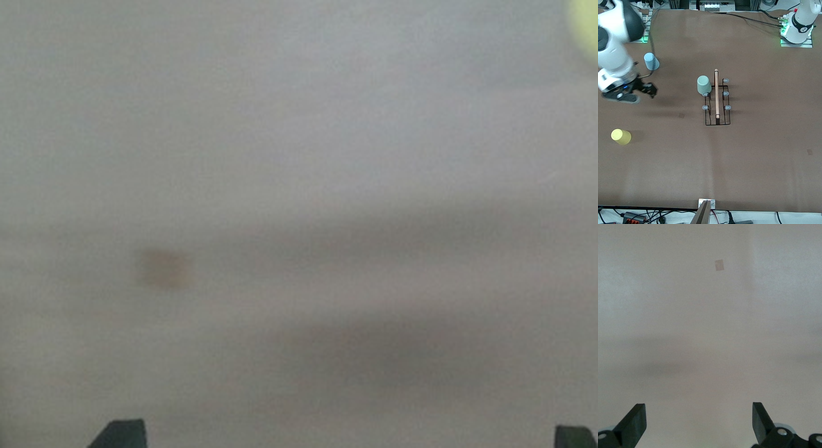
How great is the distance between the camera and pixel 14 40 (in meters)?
0.43

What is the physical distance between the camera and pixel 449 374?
0.42 meters

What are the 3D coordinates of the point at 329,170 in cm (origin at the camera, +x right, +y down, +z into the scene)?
(1.9, -3.2, 40.9)

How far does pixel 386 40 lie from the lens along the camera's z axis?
1.284 feet

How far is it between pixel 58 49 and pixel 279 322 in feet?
0.68

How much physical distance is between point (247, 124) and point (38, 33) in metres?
0.13

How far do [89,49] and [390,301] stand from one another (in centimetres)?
23.0

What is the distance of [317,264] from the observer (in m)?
0.42

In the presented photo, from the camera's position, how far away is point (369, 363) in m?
0.42

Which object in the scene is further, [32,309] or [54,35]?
[32,309]

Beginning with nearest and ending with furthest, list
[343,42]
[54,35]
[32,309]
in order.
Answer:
1. [343,42]
2. [54,35]
3. [32,309]

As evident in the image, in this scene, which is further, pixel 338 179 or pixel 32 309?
pixel 32 309

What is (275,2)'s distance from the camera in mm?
398

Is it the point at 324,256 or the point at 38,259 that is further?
the point at 38,259

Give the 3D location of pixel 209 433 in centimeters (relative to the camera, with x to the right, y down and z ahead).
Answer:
(-5.4, 12.9, 44.7)

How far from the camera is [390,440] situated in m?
0.43

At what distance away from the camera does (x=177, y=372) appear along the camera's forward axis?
444 mm

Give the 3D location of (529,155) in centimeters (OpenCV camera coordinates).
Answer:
(13.4, -3.9, 38.8)

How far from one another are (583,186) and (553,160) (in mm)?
23

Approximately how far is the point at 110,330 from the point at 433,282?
0.20 meters

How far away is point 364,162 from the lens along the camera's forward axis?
40.4 cm

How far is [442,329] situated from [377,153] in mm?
112

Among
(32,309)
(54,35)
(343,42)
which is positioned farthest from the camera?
(32,309)
